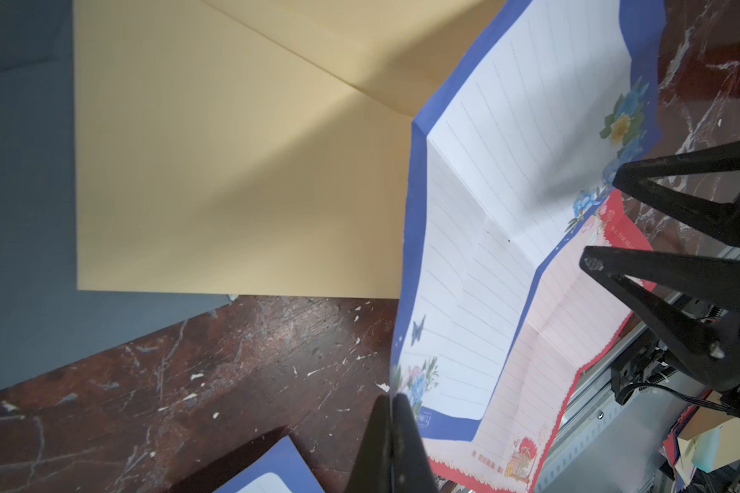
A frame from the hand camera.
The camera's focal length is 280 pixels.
### The distance from the gripper fingertips to the tan envelope at (x=234, y=174) is what?
1. 2.2 cm 2. 10.5 cm 3. 4.9 cm 4. 1.0 cm
2.

